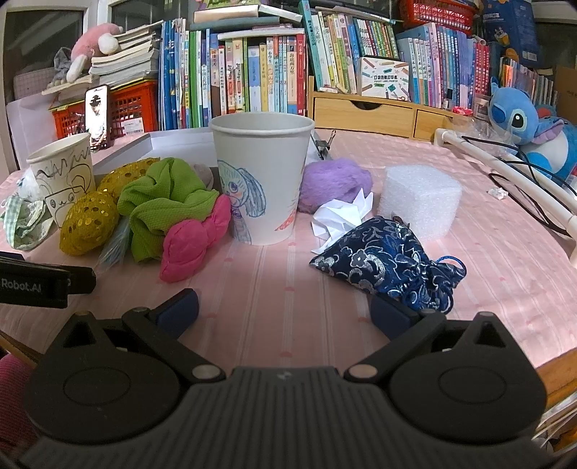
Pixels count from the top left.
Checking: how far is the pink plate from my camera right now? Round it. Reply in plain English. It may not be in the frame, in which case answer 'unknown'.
unknown
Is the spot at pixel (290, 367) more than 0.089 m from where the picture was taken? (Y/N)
Y
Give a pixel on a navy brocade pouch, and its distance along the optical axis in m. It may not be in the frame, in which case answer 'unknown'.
(390, 263), 0.15 m
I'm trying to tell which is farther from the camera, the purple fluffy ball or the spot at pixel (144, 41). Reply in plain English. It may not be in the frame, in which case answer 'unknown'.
Farther: the spot at pixel (144, 41)
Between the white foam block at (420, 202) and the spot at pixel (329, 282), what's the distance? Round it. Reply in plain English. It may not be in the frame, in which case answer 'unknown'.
Somewhere around 0.09 m.
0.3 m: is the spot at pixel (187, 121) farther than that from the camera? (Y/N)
Y
